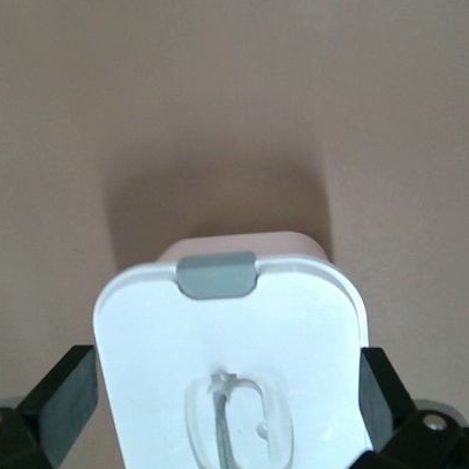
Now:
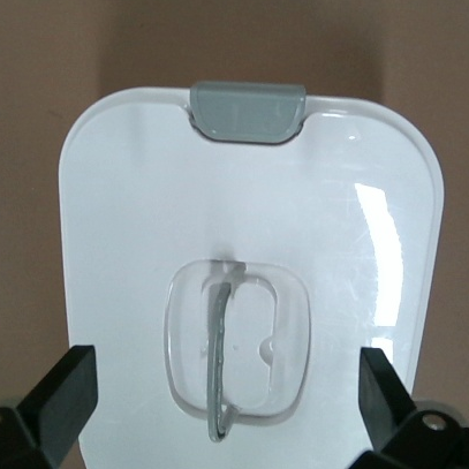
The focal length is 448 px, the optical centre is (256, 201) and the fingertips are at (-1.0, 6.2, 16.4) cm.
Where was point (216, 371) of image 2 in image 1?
[224, 444]
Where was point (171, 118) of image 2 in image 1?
[166, 289]
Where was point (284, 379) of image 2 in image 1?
[278, 447]
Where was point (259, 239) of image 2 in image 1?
[242, 356]
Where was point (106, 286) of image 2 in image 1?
[140, 403]
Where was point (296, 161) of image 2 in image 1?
[257, 305]
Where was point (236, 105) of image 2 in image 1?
[209, 276]
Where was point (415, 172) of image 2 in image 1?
[339, 301]
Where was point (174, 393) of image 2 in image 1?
[201, 467]
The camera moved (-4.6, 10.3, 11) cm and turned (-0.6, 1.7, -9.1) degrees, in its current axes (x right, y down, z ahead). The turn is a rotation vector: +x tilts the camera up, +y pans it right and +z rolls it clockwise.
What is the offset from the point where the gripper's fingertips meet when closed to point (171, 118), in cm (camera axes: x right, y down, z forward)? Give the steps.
Same point in image 1: (166, 289)
Lens distortion: small
With the camera's turn undone = (166, 289) rotated by (0.6, -1.7, 9.1) degrees = (140, 268)
Shift in y = 268 - 118 = 150 px
Pixels from centre = 268 - 201 = 67 px
Depth = (focal length × move down - pixels from centre × move ahead) / shift = (448 × 10.3 - 67 × 11) / 150 = (4614.4 - 737) / 150 = 3877.4 / 150 = 25.8 cm
Right of the camera = (x - centre x) × depth / focal length = (171 - 256) × 25.8 / 448 = -4.9 cm
Down from the camera = (y - centre y) × depth / focal length = (118 - 201) × 25.8 / 448 = -4.8 cm
From the fingertips = (right, down, depth) - fingertips = (-4.9, -4.8, 25.8) - (-1.0, 6.2, 16.4) = (-3.9, -11.0, 9.4) cm
Between the fingers? no
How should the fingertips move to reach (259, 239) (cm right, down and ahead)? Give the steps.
Same point in image 1: (242, 356)
Lens distortion: small
With the camera's turn undone = (242, 356) rotated by (0.6, -1.7, 9.1) degrees = (205, 346)
Shift in y = 346 - 239 = 107 px
Pixels from centre = 346 - 201 = 145 px
Depth = (focal length × move down - pixels from centre × move ahead) / shift = (448 × 10.3 - 145 × 11) / 107 = (4614.4 - 1595) / 107 = 3019.4 / 107 = 28.2 cm
Right of the camera = (x - centre x) × depth / focal length = (259 - 256) × 28.2 / 448 = 0.2 cm
Down from the camera = (y - centre y) × depth / focal length = (239 - 201) × 28.2 / 448 = 2.4 cm
From the fingertips = (right, down, depth) - fingertips = (0.2, 2.4, 28.2) - (-1.0, 6.2, 16.4) = (1.2, -3.8, 11.8) cm
Between the fingers? no
